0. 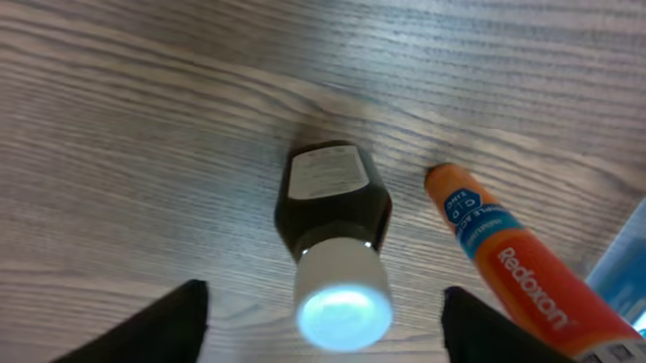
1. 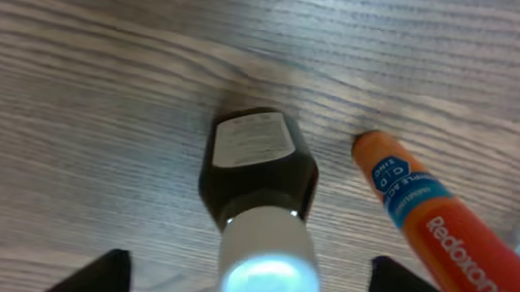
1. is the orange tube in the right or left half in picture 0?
right
